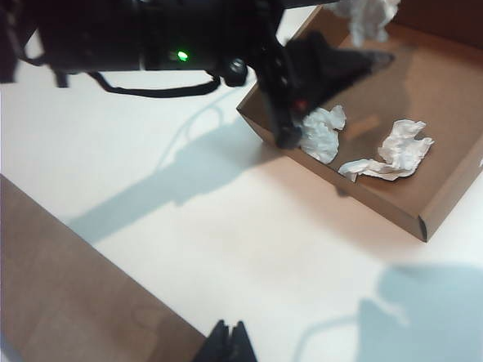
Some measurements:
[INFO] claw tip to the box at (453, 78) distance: 13.3 in
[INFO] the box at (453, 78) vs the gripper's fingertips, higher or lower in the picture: higher
